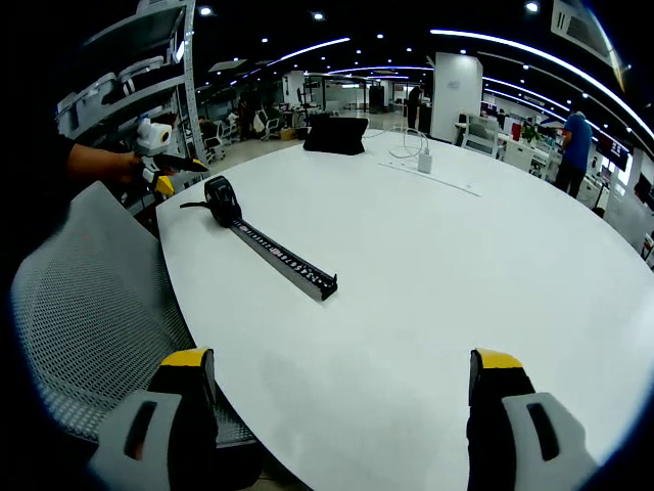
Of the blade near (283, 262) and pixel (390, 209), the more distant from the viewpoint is pixel (390, 209).
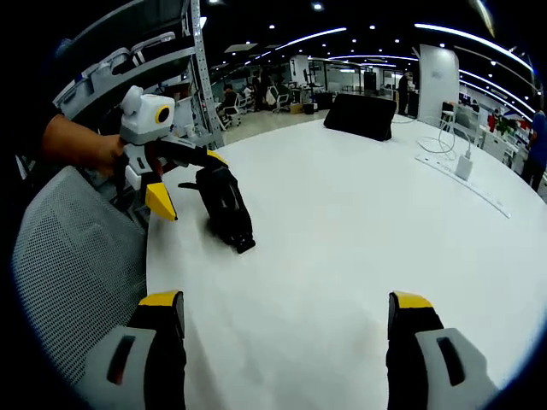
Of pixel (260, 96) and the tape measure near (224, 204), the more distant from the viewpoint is pixel (260, 96).
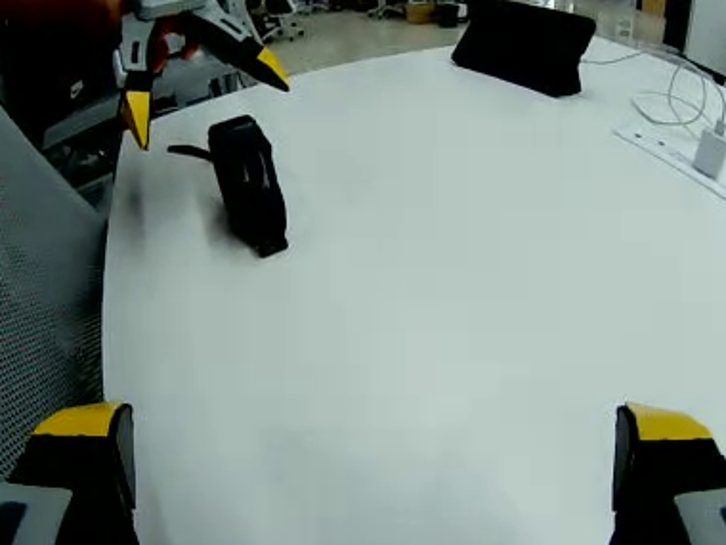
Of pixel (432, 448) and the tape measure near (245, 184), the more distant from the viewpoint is the tape measure near (245, 184).
